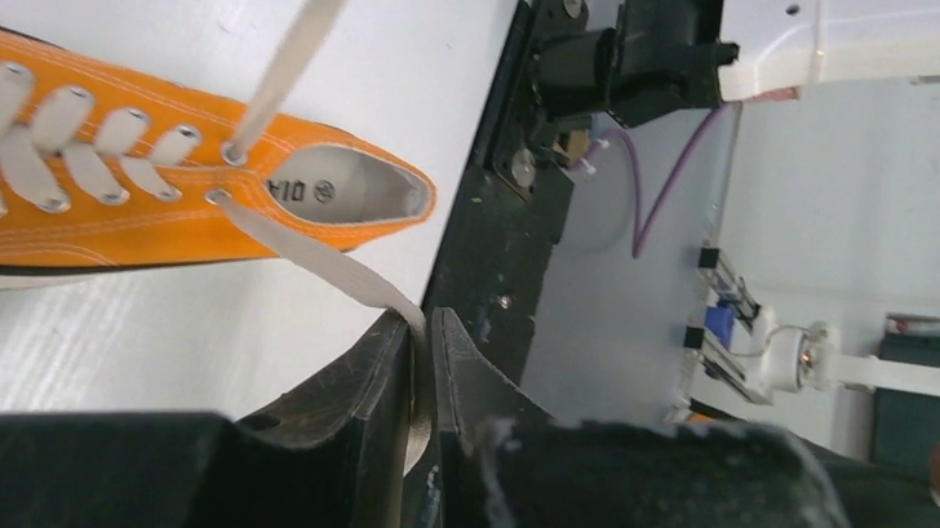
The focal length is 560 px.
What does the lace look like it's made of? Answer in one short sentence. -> It looks like flat woven fabric.
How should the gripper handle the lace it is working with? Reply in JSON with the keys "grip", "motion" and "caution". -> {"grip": "pinch the lace firmly between the fingertips", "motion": "pull slowly and smoothly away from the eyelet", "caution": "avoid yanking, which could drag the shoe or let the lace slip"}
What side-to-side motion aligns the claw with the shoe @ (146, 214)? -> It comes to 103 mm left.
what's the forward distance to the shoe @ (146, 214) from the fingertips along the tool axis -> 55 mm in the pointing direction.
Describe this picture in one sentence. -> A robot gripper holds the end of a pale lace threaded through an orange shoe on a white table, with other robot equipment and a purple cable off to the right.
